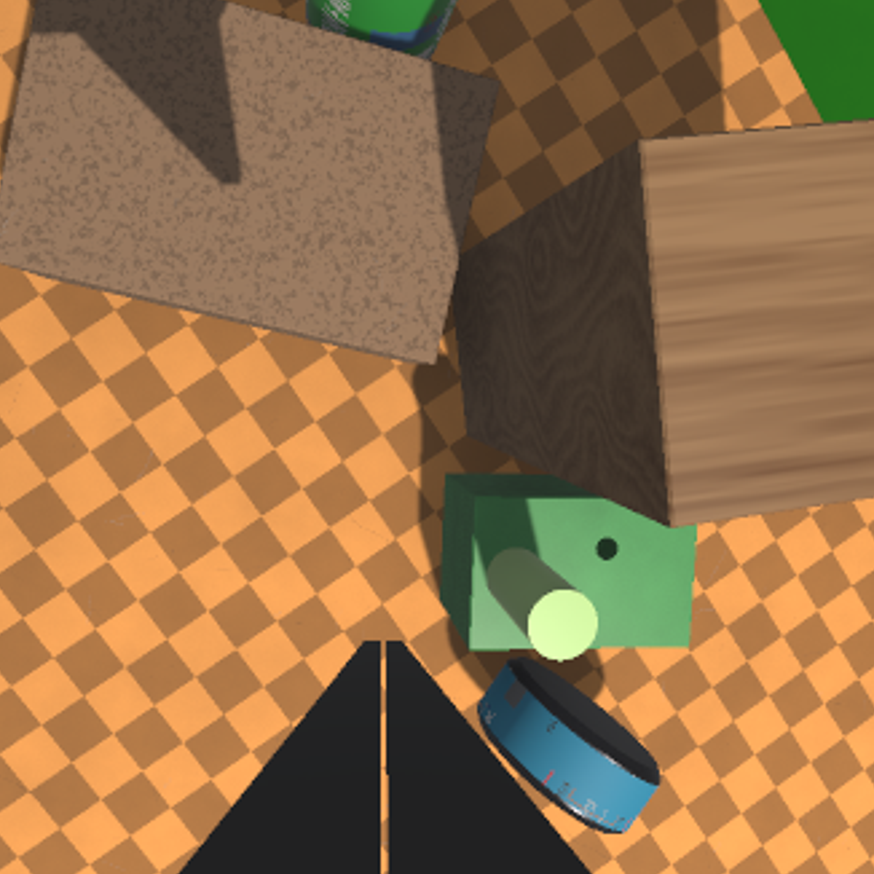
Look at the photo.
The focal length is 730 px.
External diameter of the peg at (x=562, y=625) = 2.6 cm
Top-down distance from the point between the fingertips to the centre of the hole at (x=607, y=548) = 12.2 cm
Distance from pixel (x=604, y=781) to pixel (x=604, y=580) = 8.3 cm
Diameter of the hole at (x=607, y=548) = 1.0 cm
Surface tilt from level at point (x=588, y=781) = 9 deg
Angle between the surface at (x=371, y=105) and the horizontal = 0 deg
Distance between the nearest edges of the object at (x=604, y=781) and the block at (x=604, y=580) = 1.9 cm
